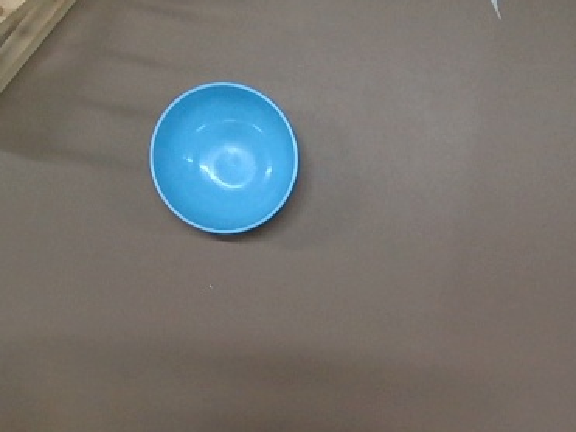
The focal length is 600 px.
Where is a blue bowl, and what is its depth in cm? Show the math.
Location: (224, 159)
Edge pixels: (224, 83), (224, 233)
Apparent size = 233 − 83 = 150 px
Actual size ≈ 13.6 cm
Distance = focal length × actual size ÷ apparent size = 600 × 13.6 ÷ 150 = 54.4 cm
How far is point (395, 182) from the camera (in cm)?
59.6
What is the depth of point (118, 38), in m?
0.579
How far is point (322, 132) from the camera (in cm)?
59.0
